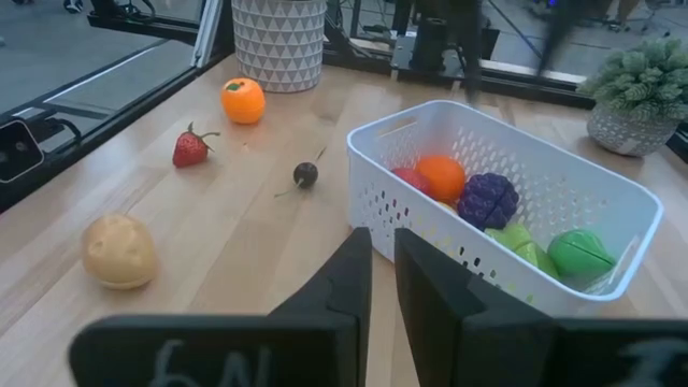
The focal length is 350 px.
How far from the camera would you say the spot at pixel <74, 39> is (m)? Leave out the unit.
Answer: 3.113
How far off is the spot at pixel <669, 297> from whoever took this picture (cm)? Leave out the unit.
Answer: 28.9
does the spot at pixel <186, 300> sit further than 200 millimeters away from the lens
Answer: yes
